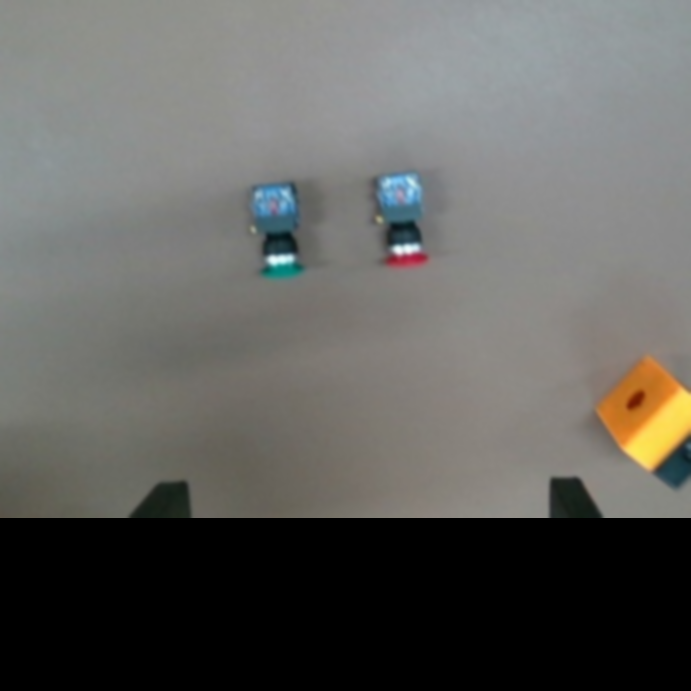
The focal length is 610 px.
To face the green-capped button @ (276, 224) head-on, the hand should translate 9.6 cm left and 5.6 cm up.
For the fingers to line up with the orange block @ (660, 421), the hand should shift 21.7 cm right.
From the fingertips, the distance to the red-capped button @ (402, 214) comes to 35.3 cm.
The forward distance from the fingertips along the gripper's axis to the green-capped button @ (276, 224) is 34.7 cm.
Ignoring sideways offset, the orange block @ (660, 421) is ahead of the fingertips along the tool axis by 32.0 cm.
